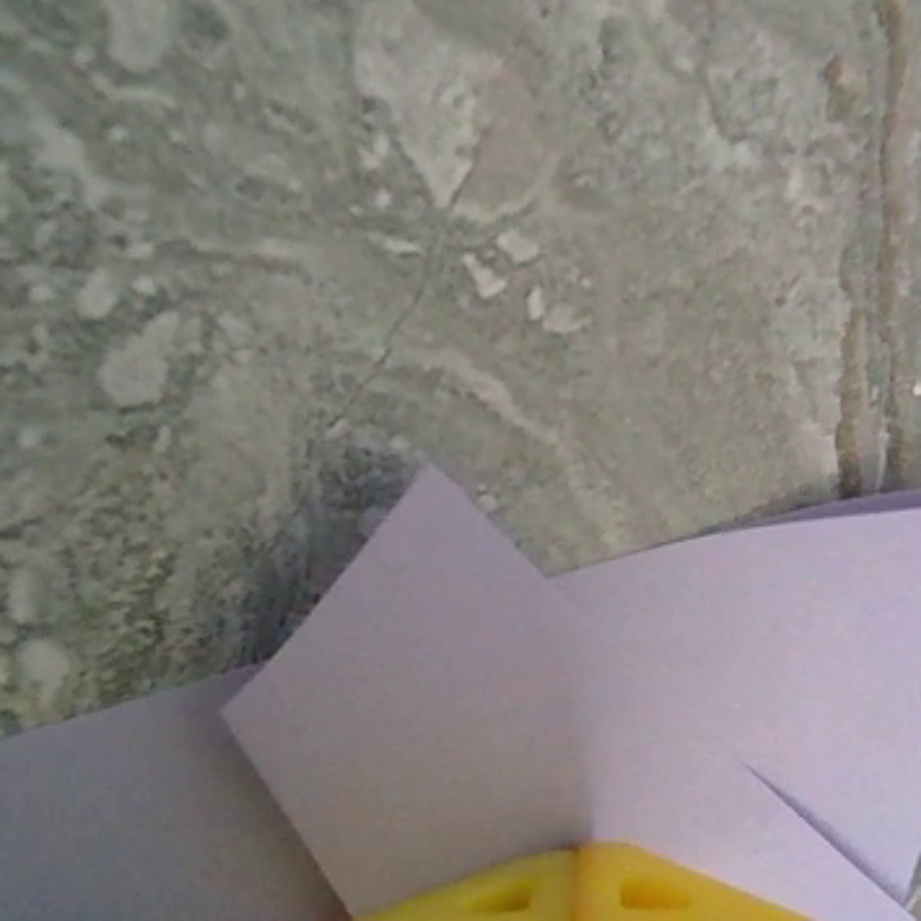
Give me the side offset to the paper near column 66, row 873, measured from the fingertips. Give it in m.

0.031 m to the left

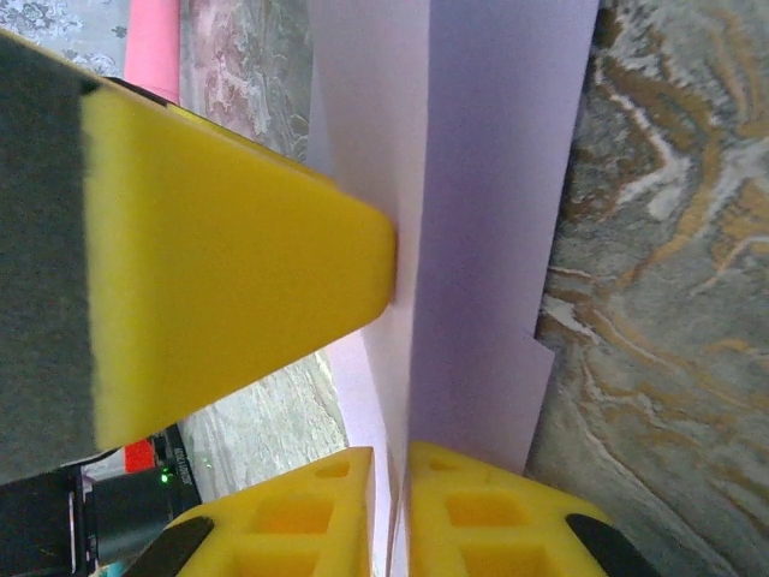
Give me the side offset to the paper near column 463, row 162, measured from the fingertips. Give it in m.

0.012 m to the right

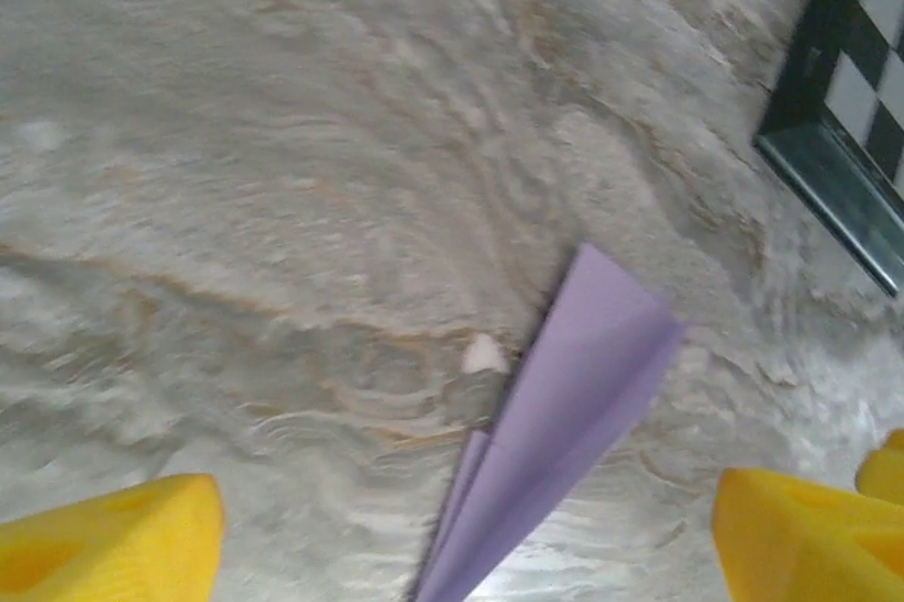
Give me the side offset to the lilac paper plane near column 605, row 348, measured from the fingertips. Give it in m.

0.070 m to the right

